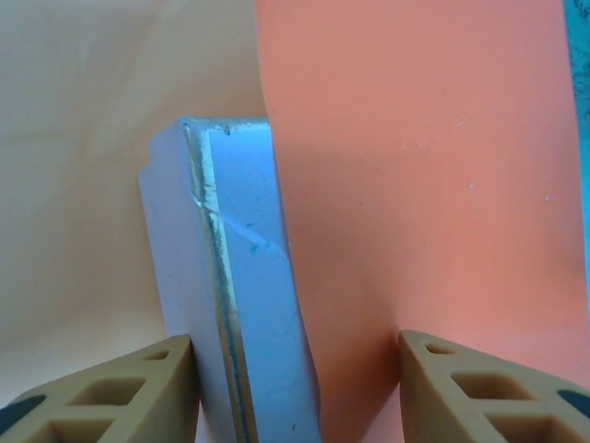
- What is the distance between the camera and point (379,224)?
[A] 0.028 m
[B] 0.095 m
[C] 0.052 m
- B
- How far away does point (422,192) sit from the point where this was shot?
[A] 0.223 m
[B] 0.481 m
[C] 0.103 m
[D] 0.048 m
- C
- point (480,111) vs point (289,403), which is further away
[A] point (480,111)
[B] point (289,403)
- A
